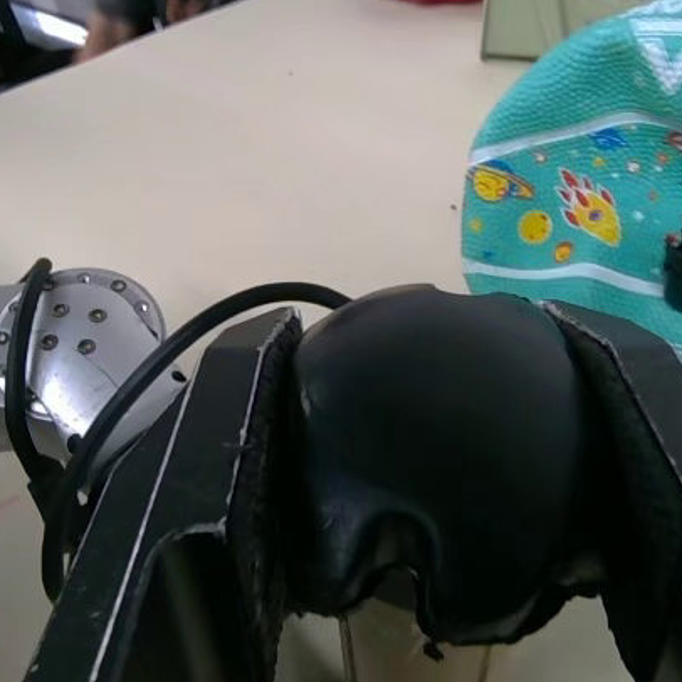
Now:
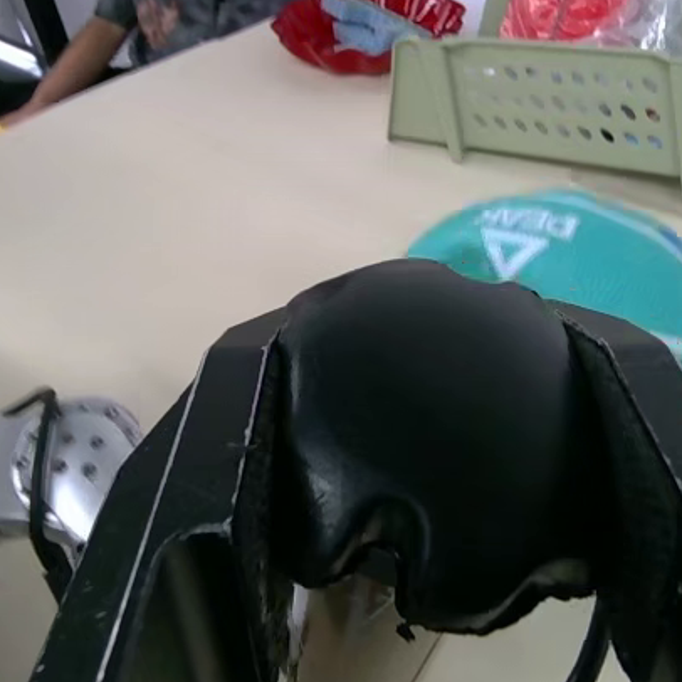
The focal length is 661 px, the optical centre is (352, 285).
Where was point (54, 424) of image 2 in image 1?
[44, 295]
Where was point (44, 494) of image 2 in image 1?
[28, 377]
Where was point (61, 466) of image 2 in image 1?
[51, 342]
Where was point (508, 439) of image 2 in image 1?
on the gripper
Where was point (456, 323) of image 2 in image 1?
on the gripper
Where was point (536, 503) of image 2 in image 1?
on the gripper
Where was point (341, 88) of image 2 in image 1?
[429, 17]
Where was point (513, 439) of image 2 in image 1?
on the gripper
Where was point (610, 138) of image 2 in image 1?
out of view
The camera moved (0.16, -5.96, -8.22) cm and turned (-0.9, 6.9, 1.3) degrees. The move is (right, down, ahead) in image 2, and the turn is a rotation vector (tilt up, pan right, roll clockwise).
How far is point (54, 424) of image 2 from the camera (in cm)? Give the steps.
In image 1: (44, 295)
Lens distortion: small
Without the rotation = (44, 295) rotated by (0.9, -6.9, -1.3) degrees = (-59, 293)
Shift in y = 293 - 424 = -131 px
Pixels from centre = 293 - 285 = 8 px
Depth = (focal length × move down - pixels from centre × move ahead) / shift = (661 × (-5.96) - 8 × (-8.22)) / (-131) = (-3939.56 - (-65.76)) / (-131) = -3873.8 / (-131) = 29.6 cm
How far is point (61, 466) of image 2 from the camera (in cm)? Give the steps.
In image 1: (51, 342)
Lens distortion: small
Without the rotation = (51, 342) rotated by (0.9, -6.9, -1.3) degrees = (-49, 343)
Shift in y = 343 - 466 = -123 px
Pixels from centre = 343 - 285 = 58 px
Depth = (focal length × move down - pixels from centre × move ahead) / shift = (661 × (-5.96) - 58 × (-8.22)) / (-123) = (-3939.56 - (-476.76)) / (-123) = -3462.8 / (-123) = 28.2 cm
